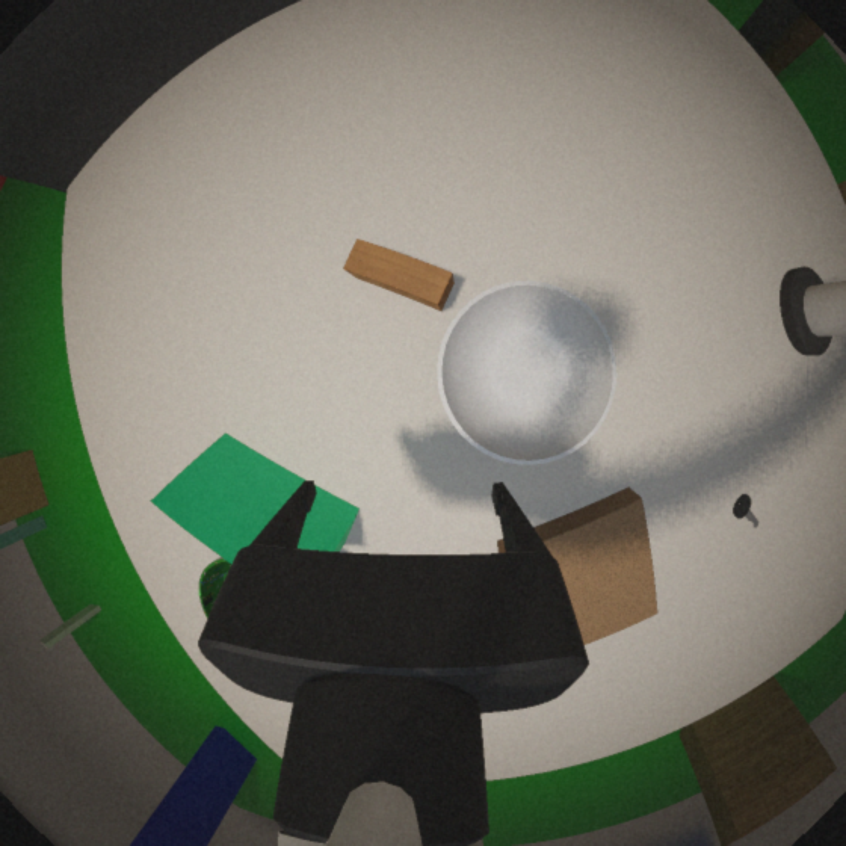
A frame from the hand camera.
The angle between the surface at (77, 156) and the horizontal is 90 degrees.
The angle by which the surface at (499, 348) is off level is 1 degree.
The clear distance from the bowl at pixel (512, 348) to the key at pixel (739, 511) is 19.4 cm.
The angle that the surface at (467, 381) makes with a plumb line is 51 degrees.
